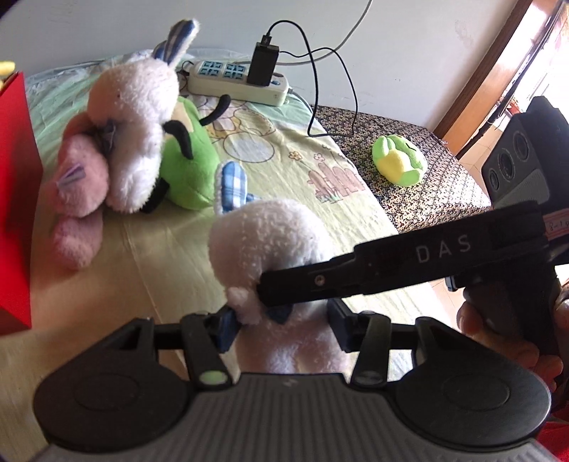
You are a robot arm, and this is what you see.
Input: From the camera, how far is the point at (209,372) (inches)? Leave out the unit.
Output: 2.5
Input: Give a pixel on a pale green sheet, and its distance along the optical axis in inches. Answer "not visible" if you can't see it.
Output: (149,256), 7.6 in
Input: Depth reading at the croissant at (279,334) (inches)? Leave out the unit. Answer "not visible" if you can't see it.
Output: not visible
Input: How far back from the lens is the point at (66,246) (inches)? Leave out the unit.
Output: 5.4
